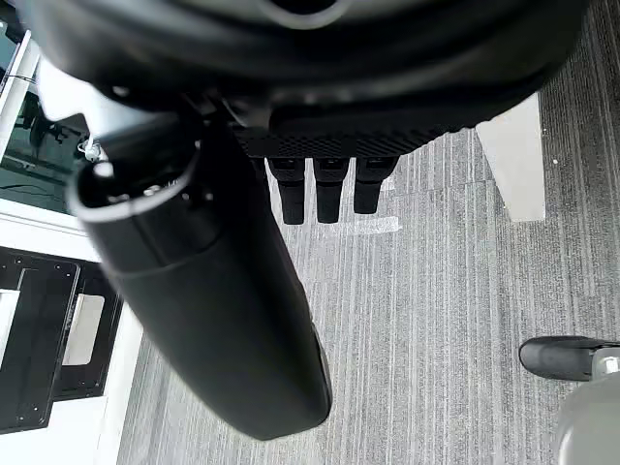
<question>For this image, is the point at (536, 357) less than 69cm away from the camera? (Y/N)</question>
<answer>Y</answer>
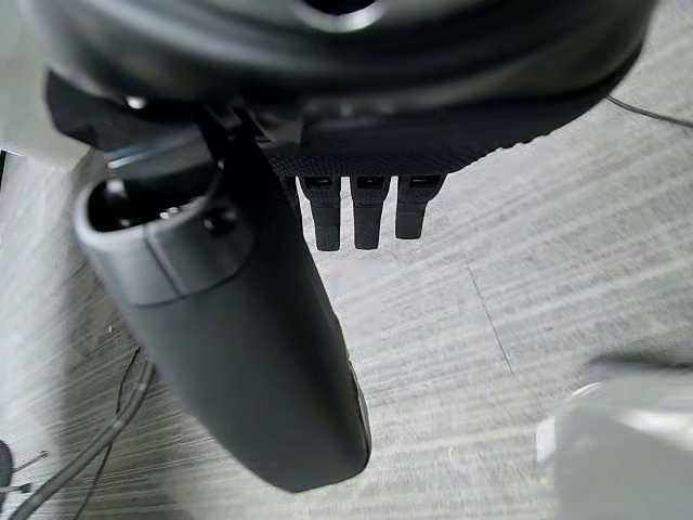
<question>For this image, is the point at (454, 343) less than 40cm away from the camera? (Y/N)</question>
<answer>N</answer>
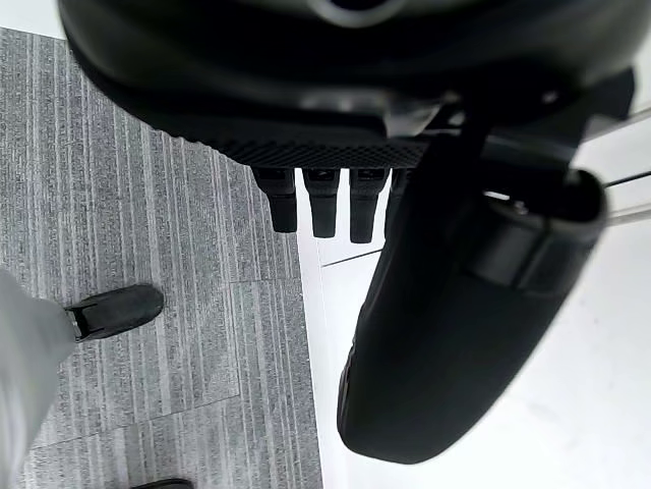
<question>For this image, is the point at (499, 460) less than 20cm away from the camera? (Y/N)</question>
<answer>N</answer>
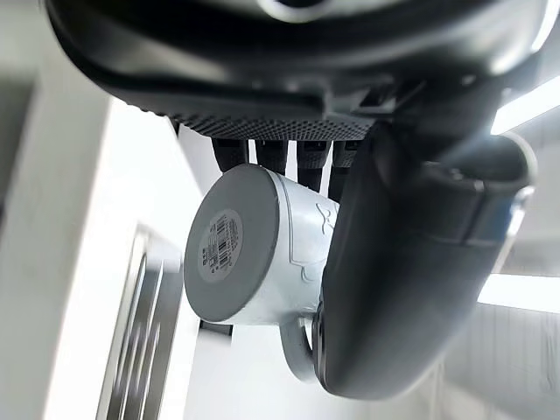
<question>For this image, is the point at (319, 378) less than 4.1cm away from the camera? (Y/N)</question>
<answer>N</answer>
